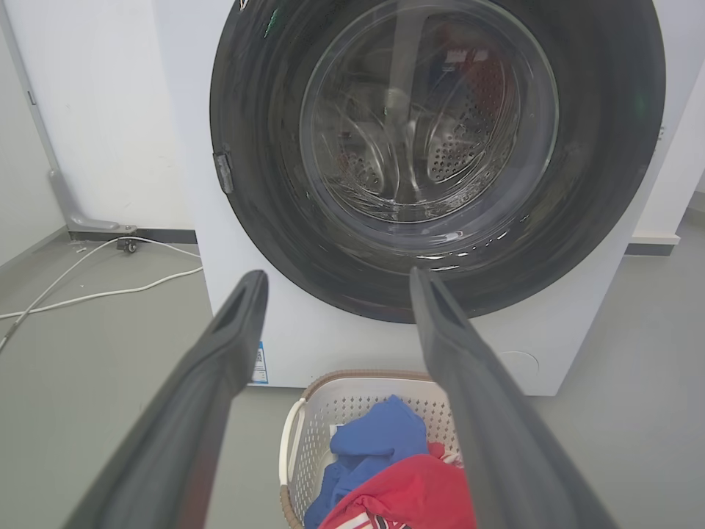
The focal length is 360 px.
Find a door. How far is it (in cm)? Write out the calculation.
Location: (608, 148)
Edge pixels: (214, 161), (649, 161)
Apparent size = 649 − 214 = 435 px
True size ≈ 48.8 cm
Distance from the camera = focal length × true size ÷ apparent size = 360 × 48.8 ÷ 435 = 40.4 cm
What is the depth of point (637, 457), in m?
0.585
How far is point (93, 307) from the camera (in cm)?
90.6
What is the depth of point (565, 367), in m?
0.618
